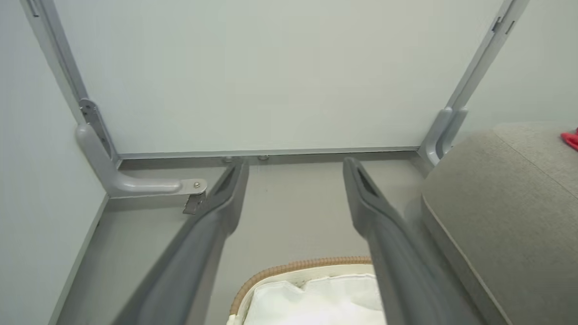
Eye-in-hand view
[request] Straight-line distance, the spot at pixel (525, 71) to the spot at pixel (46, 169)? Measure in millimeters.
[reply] approximately 1170 mm
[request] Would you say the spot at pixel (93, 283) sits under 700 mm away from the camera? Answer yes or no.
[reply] yes
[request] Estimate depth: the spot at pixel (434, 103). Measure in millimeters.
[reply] approximately 696 mm
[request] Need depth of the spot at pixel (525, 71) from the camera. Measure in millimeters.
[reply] approximately 673 mm
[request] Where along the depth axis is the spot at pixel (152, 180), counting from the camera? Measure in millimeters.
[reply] approximately 541 mm
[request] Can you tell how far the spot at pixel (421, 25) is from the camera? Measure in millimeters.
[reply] approximately 527 mm
